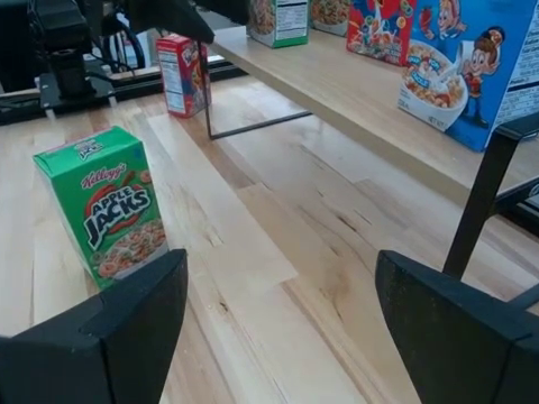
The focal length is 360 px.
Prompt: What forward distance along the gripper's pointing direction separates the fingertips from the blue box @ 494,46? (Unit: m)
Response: 0.091 m more.

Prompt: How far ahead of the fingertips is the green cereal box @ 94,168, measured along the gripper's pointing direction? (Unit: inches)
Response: 6.4 in or so.

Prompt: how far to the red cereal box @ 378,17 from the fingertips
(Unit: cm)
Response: It's 29.3 cm.

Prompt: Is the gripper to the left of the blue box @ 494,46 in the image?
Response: yep

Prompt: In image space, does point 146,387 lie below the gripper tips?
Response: Yep.

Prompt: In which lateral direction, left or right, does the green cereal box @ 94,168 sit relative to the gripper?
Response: That's left.

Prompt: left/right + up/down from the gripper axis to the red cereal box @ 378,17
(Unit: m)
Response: Go 0.101 m to the right and 0.099 m up.

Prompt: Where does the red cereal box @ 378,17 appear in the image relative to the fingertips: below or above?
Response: In the image, the red cereal box @ 378,17 is above the fingertips.

